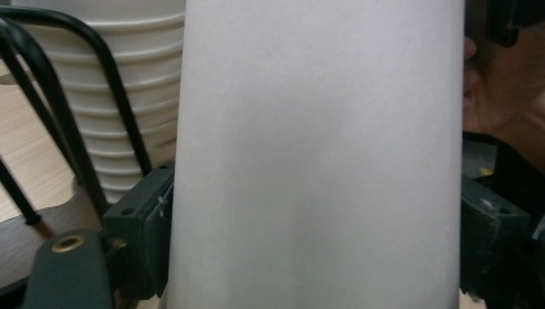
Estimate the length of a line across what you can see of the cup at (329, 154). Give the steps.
Physical size ≈ 6.6 cm
Opposite edges: (176, 154), (460, 154)
Size in pixels = 460 - 176 = 284 px
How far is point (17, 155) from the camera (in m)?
0.236
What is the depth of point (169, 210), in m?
0.073
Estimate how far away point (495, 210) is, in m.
0.061
